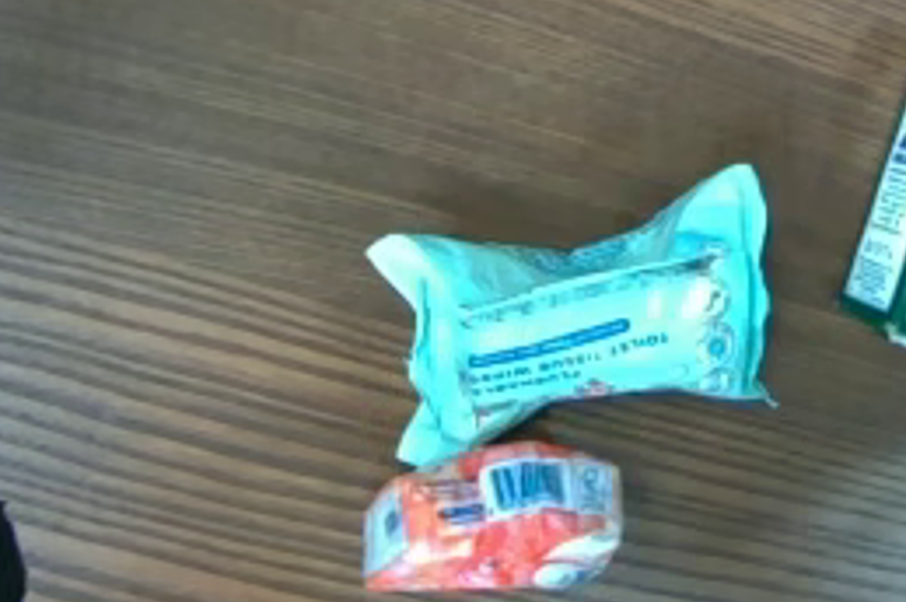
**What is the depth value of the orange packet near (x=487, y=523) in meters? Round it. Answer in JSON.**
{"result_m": 0.33}

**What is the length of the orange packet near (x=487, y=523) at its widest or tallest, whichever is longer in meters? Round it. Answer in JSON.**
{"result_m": 0.07}

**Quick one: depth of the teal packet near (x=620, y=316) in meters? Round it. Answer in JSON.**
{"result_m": 0.34}

